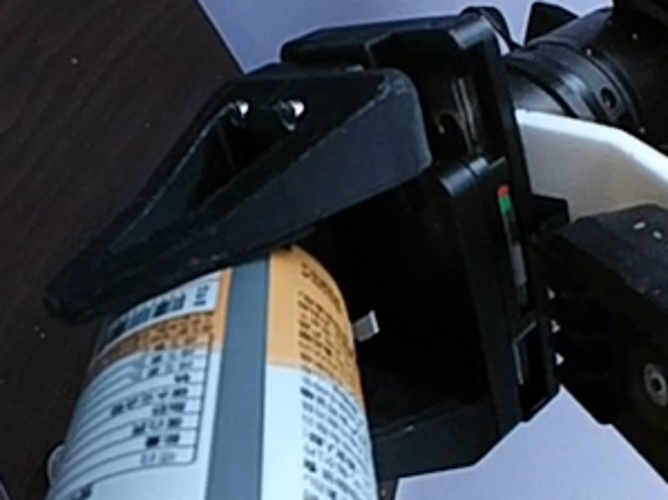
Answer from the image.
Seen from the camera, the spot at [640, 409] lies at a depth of 12 centimetres.
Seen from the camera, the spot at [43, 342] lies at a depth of 42 centimetres.
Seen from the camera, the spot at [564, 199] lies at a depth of 16 centimetres.
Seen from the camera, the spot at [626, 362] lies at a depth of 12 centimetres.
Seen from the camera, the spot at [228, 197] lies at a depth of 14 centimetres.
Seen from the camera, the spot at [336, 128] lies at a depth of 14 centimetres.
